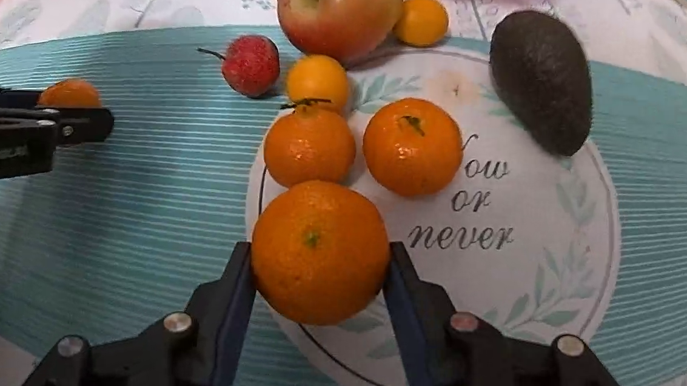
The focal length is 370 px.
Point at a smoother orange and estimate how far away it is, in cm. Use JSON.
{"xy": [319, 242], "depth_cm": 9.9}
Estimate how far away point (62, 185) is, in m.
0.181
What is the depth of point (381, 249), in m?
0.107
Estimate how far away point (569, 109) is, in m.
0.154
